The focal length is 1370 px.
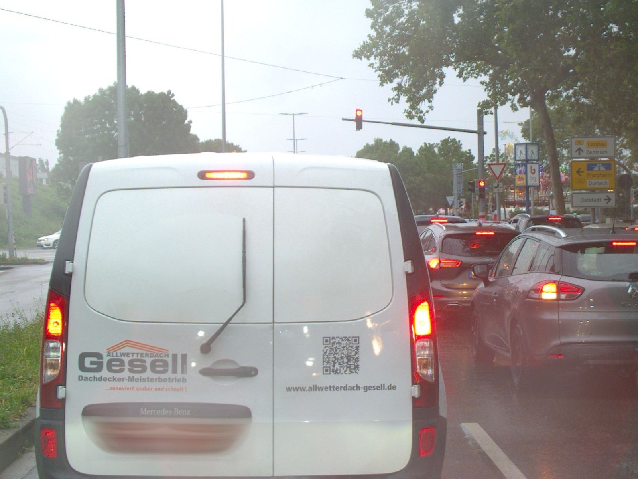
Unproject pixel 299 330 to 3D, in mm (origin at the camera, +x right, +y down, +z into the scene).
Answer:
(-78, 366, 5516)

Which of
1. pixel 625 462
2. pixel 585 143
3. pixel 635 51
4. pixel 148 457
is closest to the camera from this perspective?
pixel 148 457

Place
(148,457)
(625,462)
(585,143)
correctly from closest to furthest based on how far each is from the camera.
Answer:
(148,457)
(625,462)
(585,143)

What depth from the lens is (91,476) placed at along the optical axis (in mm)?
5472

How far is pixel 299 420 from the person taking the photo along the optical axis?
18.0ft

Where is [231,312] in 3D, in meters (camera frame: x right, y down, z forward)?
(-0.35, 0.29, 5.47)

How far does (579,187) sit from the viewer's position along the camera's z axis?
43412 millimetres

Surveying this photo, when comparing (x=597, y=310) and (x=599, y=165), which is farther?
(x=599, y=165)

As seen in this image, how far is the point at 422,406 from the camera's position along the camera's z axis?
18.1 ft

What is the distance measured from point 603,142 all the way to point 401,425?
39.1 meters

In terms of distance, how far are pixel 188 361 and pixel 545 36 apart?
99.1ft

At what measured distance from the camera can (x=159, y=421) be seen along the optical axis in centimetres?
548

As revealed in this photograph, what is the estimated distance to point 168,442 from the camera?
5460 millimetres

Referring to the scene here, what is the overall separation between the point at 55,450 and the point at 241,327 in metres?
0.90

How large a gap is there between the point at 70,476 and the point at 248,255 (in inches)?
44.4

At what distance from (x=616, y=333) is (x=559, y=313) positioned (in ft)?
1.66

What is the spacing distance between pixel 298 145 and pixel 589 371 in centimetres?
670

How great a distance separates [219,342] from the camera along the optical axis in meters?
5.47

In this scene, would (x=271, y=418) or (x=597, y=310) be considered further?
(x=597, y=310)

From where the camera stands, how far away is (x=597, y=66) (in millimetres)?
38398

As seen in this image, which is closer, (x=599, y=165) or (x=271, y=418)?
(x=271, y=418)

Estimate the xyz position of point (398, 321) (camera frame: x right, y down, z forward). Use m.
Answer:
(0.32, 0.33, 5.54)

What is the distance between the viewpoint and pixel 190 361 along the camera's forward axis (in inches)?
217
